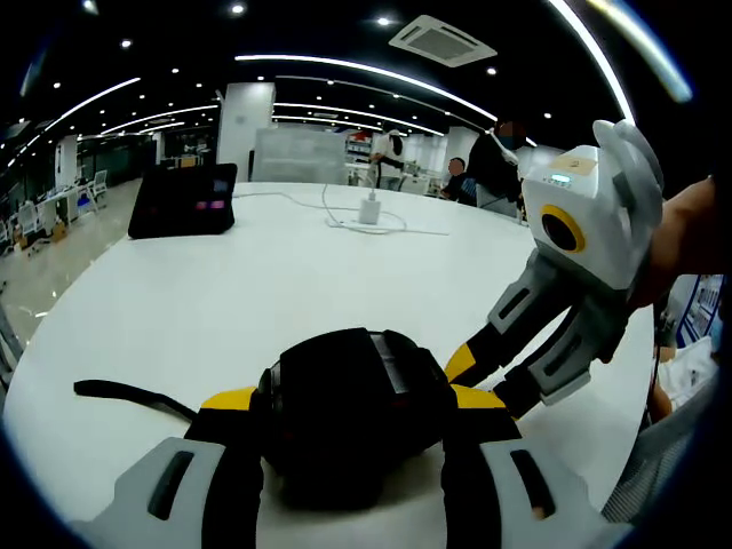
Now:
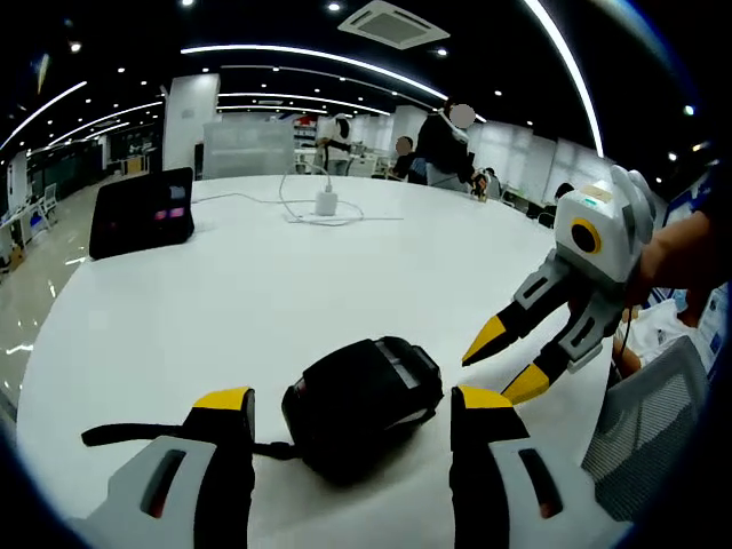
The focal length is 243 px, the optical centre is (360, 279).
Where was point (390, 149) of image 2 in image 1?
[443, 170]
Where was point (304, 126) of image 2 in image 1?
[360, 142]
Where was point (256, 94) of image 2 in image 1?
[312, 106]
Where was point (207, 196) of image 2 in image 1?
[249, 192]
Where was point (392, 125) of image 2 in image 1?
[446, 146]
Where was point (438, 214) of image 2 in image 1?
[484, 234]
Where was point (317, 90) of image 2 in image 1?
[371, 106]
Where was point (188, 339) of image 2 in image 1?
[202, 319]
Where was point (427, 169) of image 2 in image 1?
[477, 191]
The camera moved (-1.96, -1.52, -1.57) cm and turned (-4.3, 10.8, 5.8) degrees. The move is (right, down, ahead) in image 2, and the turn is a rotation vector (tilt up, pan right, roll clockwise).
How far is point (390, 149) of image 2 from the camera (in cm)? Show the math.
In image 1: (443, 170)
Lens distortion: too large to triangulate
Estimated depth ≈ 537.8 cm
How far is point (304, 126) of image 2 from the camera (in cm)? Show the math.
In image 1: (360, 142)
Lens distortion: too large to triangulate
Estimated depth ≈ 463.5 cm
